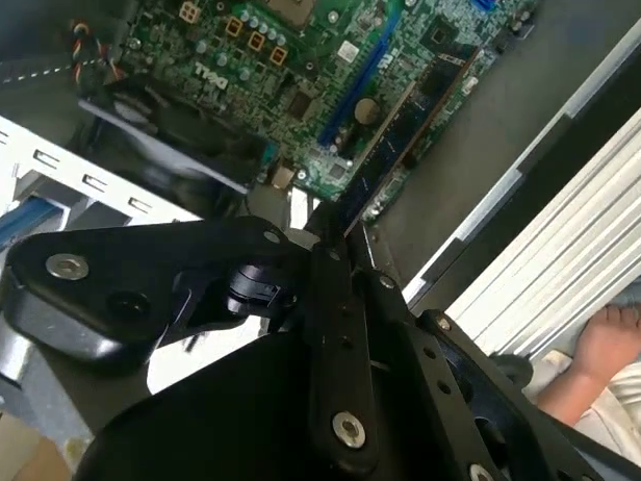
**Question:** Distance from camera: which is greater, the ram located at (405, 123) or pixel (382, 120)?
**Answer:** pixel (382, 120)

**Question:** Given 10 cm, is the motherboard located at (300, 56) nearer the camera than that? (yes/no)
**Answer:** no

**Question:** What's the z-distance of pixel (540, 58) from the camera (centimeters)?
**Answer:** 26.8 cm

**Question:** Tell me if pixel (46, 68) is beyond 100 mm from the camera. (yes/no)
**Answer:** yes

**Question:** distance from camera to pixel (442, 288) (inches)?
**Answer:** 9.1 in

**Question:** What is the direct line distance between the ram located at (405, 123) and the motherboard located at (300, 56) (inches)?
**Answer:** 8.2 in

